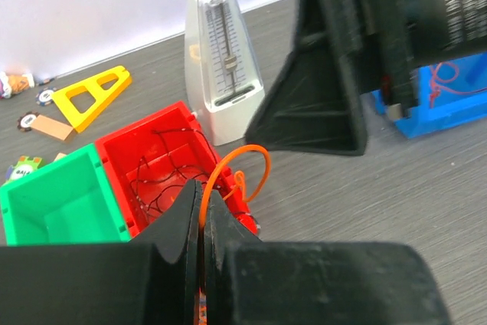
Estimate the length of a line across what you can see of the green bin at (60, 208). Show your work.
Real size ≈ 12.0 cm
Edge pixels: (5, 233), (112, 191)
Size in pixels = √((112 − 5)² + (233 − 191)²) = 115 px
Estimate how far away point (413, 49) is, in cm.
16.5
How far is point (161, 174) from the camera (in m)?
0.450
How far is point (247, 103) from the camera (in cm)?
43.0
